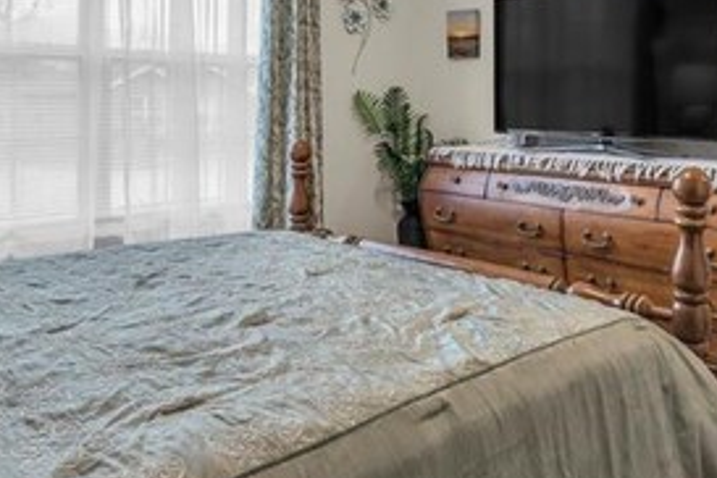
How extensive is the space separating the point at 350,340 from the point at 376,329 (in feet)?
0.27

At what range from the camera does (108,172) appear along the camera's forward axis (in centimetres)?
333

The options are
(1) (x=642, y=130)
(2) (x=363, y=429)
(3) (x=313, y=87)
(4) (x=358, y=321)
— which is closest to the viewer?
(2) (x=363, y=429)

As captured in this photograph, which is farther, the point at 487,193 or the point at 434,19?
the point at 434,19

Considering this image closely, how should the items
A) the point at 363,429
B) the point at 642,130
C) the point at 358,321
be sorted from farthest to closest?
the point at 642,130 > the point at 358,321 > the point at 363,429

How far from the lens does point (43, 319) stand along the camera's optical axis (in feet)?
5.79

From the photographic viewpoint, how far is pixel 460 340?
153 cm

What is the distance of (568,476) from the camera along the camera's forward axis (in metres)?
1.46

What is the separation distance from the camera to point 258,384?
134cm

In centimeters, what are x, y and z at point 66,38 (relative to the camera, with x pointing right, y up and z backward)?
(-121, 85, -314)

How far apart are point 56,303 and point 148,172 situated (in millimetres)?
1631

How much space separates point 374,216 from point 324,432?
10.6 ft

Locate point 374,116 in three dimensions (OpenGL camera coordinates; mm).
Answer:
(97, 704, -4208)

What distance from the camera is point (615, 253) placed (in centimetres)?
303

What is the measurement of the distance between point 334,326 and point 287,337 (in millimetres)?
114

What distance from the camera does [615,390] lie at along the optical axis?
154cm

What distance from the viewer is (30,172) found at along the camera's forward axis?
313 centimetres

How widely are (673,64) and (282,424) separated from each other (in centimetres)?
259

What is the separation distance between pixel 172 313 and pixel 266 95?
2090 mm

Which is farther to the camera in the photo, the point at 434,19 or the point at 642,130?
the point at 434,19

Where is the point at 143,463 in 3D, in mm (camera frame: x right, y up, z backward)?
(-279, -285, -1081)

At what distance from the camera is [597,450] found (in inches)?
59.2

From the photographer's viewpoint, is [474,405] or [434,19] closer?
[474,405]
